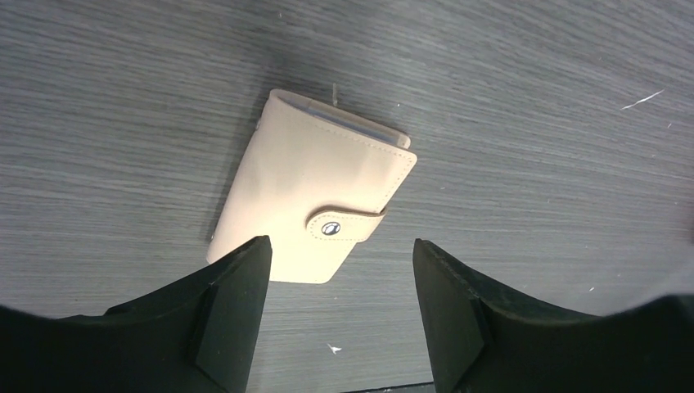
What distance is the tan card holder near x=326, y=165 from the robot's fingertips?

0.037 m

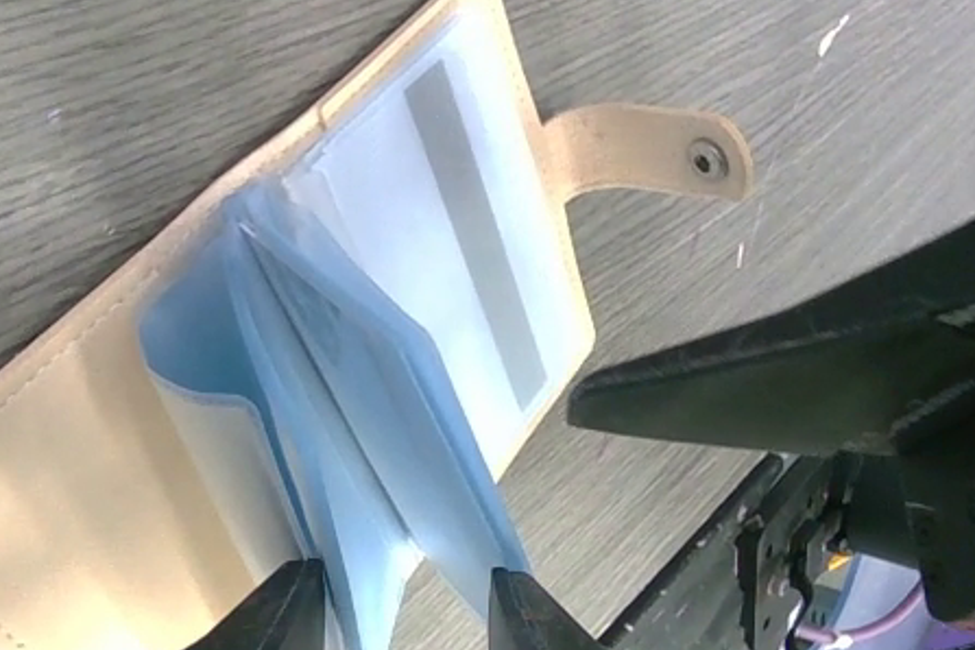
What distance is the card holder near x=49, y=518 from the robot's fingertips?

0.058 m

